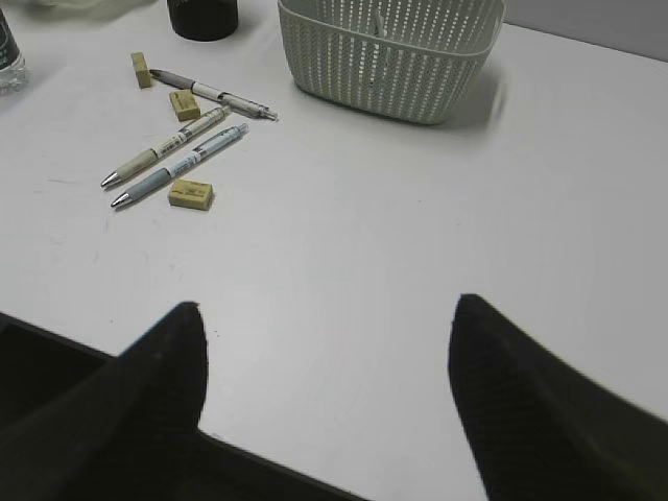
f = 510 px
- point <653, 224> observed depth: 45.2cm
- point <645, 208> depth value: 46.4cm
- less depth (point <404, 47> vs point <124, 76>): point <404, 47>
